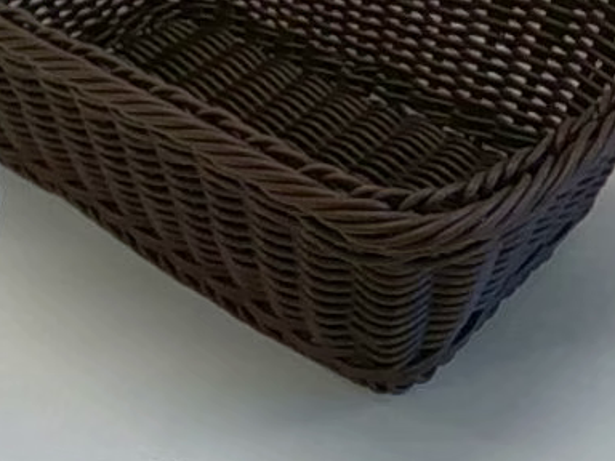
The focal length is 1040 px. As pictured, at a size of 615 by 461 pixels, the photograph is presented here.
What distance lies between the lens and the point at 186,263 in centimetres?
37.6

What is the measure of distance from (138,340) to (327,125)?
142 millimetres

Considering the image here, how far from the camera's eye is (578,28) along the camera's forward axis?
40.5cm

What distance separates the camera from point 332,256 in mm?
306

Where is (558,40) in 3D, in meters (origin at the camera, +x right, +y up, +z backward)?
(0.100, 0.076, -0.414)

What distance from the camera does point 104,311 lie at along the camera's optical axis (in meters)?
0.38

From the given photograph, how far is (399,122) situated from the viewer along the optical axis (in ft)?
1.51

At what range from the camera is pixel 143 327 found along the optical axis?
14.56 inches

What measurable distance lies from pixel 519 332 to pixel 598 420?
0.145ft

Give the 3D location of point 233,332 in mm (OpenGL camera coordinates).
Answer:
(-26, -36, -368)

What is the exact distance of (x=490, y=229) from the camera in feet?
0.91

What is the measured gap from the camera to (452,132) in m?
0.45

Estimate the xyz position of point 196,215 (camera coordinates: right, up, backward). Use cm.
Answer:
(-3.7, 0.5, -34.6)

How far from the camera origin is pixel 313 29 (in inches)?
19.54
